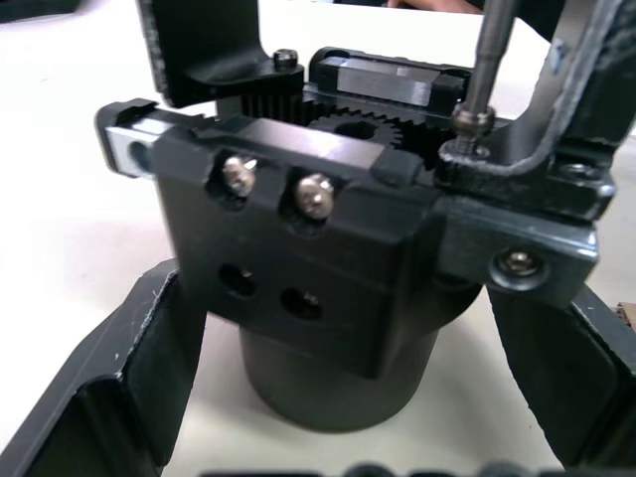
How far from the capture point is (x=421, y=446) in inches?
3.42

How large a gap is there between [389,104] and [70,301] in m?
0.105

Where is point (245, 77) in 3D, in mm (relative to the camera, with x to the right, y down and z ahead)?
(-13, -28, 70)

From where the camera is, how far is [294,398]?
84 millimetres

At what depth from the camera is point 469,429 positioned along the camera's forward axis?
8.9 centimetres

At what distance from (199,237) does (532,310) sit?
0.211 ft

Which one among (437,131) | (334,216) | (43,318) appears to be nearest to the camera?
(334,216)

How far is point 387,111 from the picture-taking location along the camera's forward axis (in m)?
0.073

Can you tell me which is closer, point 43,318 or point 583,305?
point 583,305

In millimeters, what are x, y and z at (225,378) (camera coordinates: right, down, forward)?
(-23, 36, 99)

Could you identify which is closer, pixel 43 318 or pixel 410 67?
pixel 410 67

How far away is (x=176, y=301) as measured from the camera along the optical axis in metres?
0.073

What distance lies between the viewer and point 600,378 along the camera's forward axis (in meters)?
0.059

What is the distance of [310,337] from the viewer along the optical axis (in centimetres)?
5.6

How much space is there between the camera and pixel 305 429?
0.089 metres

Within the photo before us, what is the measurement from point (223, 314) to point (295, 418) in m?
0.043

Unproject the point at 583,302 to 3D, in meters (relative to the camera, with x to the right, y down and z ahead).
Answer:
(0.046, 0.012, 0.067)

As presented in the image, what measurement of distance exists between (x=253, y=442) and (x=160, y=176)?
6.5 centimetres

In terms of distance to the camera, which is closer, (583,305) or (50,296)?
(583,305)

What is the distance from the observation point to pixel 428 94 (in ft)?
0.235

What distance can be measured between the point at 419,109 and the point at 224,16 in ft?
0.126

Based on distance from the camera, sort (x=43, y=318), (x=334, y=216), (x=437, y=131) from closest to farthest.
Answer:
(x=334, y=216), (x=437, y=131), (x=43, y=318)

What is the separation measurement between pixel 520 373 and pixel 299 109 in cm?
7.2
